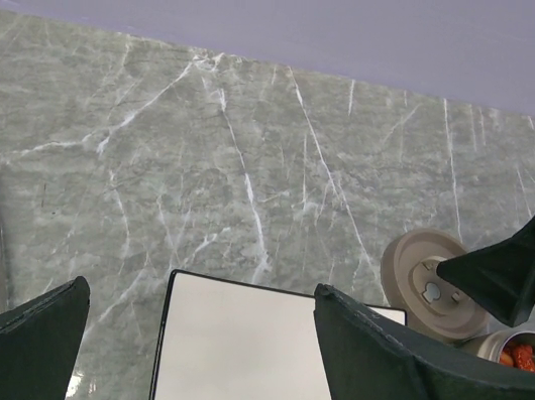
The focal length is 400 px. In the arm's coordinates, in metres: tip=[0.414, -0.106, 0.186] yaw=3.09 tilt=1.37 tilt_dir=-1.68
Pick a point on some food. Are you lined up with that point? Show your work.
Food: pixel (516, 355)
Spot straight below the gripper: (141, 368)
Offset right in the picture ≈ 0.313 m
Offset up in the picture ≈ 0.022 m
Picture right, in the arm's axes = (cos(yaw), sin(yaw)) = (cos(3.09), sin(3.09)) = (-0.999, 0.052)
Picture up, in the arm's axes = (-sin(yaw), cos(yaw)) = (-0.052, -0.999)
Move = offset right × picture right + offset up × picture up = 0.313 × (-0.999, 0.052) + 0.022 × (-0.052, -0.999) = (-0.314, -0.006) m
Goal = tip + move = (0.414, -0.106) + (-0.314, -0.006) = (0.100, -0.112) m
Distance to move = √((-0.314)² + (-0.006)²) = 0.314 m
Lined up (within 0.02 m)? 0.314 ≥ 0.02, so no
